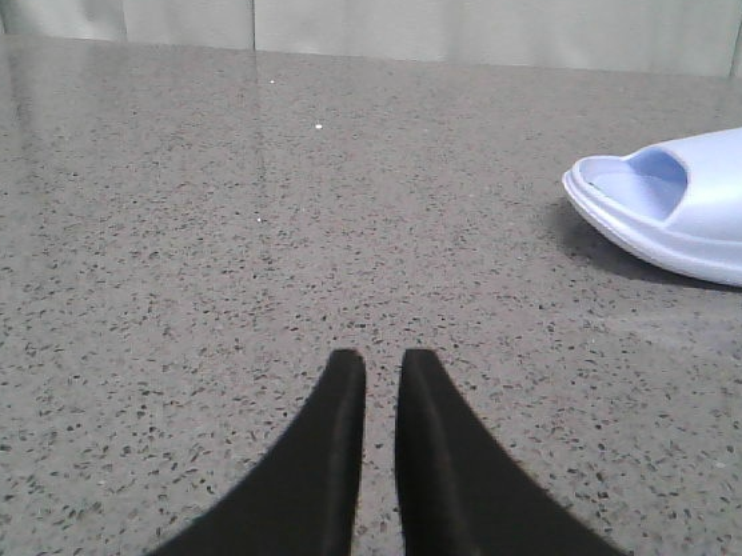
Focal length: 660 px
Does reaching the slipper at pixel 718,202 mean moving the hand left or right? right
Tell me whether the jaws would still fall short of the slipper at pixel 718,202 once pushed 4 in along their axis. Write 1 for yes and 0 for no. 1
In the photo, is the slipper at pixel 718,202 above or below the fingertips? above
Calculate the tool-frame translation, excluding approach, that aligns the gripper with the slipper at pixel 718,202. right 5.6 in, then down 0.9 in
